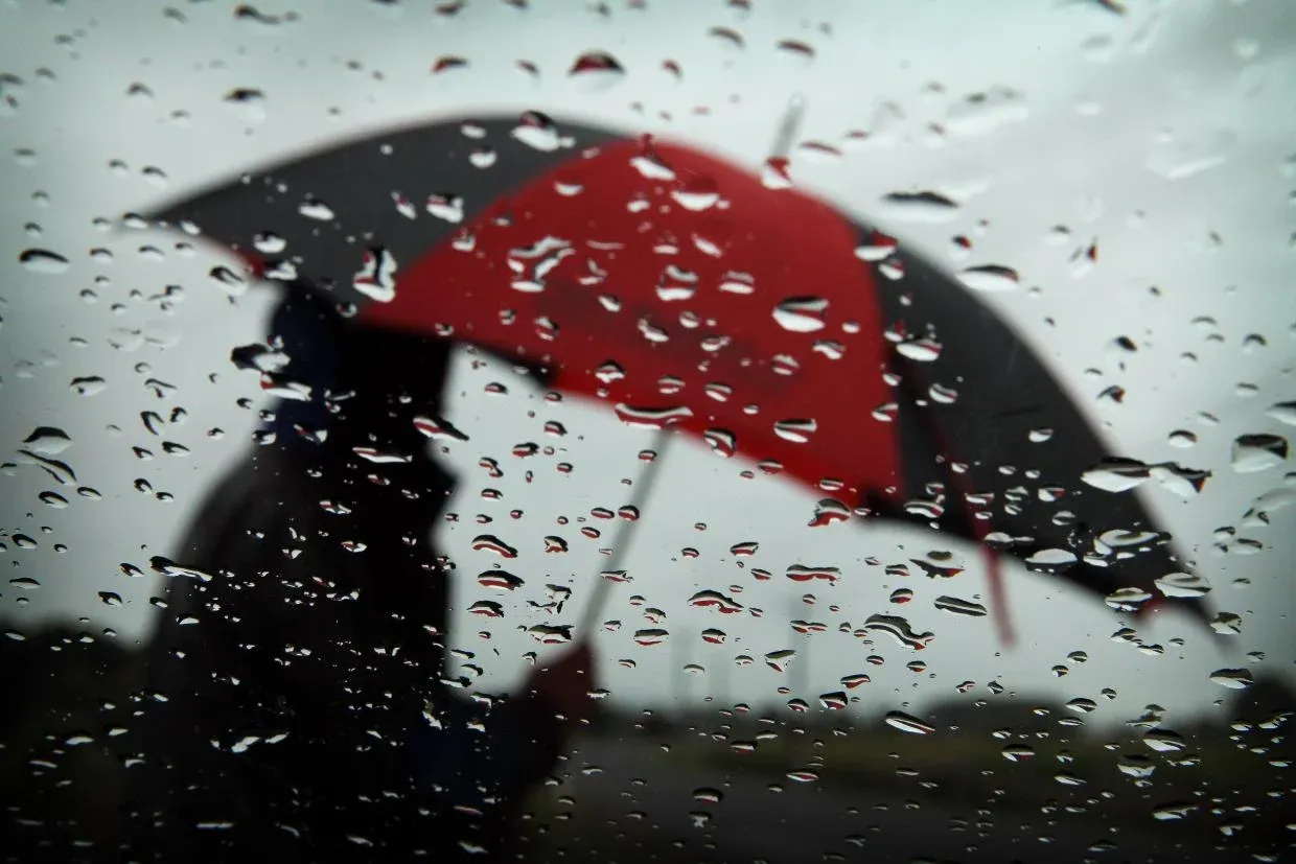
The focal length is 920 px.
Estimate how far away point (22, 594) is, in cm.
89.1
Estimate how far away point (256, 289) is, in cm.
85.5
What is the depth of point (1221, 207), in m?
0.813
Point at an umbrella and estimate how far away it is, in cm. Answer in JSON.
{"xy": [707, 322], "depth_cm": 92.3}
